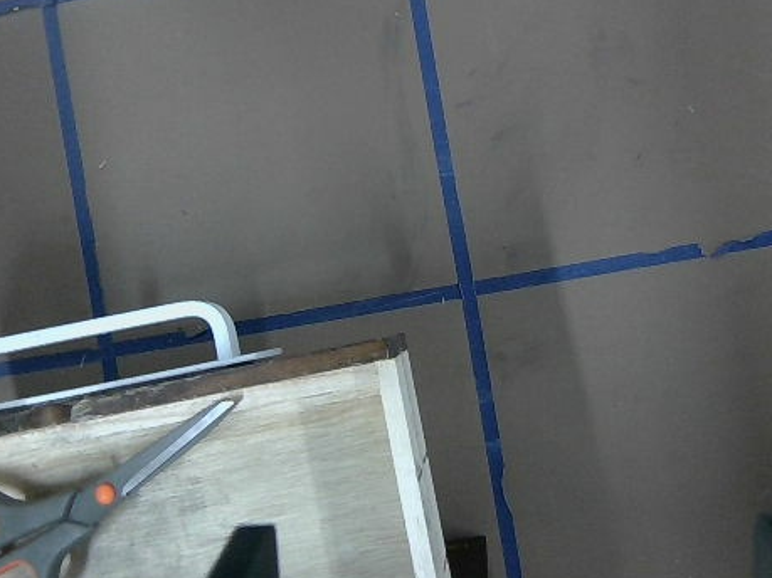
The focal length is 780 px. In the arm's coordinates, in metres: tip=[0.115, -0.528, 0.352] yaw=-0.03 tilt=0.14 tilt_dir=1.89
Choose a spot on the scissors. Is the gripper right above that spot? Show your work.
Scissors: pixel (14, 543)
Going straight down, the gripper lands at: (498, 357)
Gap right in the picture ≈ -0.227 m
Gap up in the picture ≈ -0.068 m
Picture right, in the arm's axes = (cos(yaw), sin(yaw)) = (cos(-0.03), sin(-0.03)) = (1.000, -0.030)
Picture up, in the arm's axes = (-sin(yaw), cos(yaw)) = (0.030, 1.000)
Move = gap right × picture right + gap up × picture up = -0.227 × (1.000, -0.030) + (-0.068) × (0.030, 1.000) = (-0.229, -0.061) m
New position = tip + move = (0.115, -0.528) + (-0.229, -0.061) = (-0.114, -0.589) m
Length of the move = √((-0.229)² + (-0.061)²) = 0.237 m
Lined up (within 0.02 m)? 0.237 ≥ 0.02, so no
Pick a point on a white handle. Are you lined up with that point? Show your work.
White handle: pixel (222, 330)
Going straight down, the gripper lands at: (498, 357)
Gap right in the picture ≈ -0.132 m
Gap up in the picture ≈ 0.029 m
Picture right, in the arm's axes = (cos(yaw), sin(yaw)) = (cos(-0.03), sin(-0.03)) = (1.000, -0.030)
Picture up, in the arm's axes = (-sin(yaw), cos(yaw)) = (0.030, 1.000)
Move = gap right × picture right + gap up × picture up = -0.132 × (1.000, -0.030) + 0.029 × (0.030, 1.000) = (-0.131, 0.033) m
New position = tip + move = (0.115, -0.528) + (-0.131, 0.033) = (-0.016, -0.495) m
Length of the move = √((-0.131)² + 0.033²) = 0.135 m
Lined up (within 0.02 m)? 0.135 ≥ 0.02, so no
